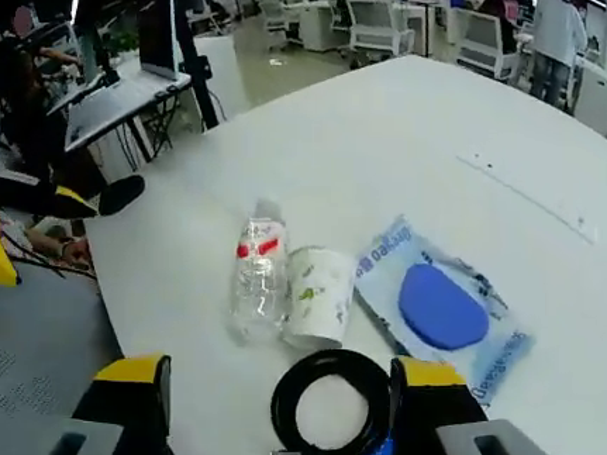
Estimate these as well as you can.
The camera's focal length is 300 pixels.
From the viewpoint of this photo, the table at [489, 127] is 0.533 meters away.
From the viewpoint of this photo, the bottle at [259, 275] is 0.275 meters away.
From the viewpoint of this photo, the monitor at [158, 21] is 0.426 meters away.
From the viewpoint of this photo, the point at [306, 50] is 3.919 meters away.
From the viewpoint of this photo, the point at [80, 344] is 0.257 meters away.
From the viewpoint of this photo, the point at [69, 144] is 0.380 meters away.
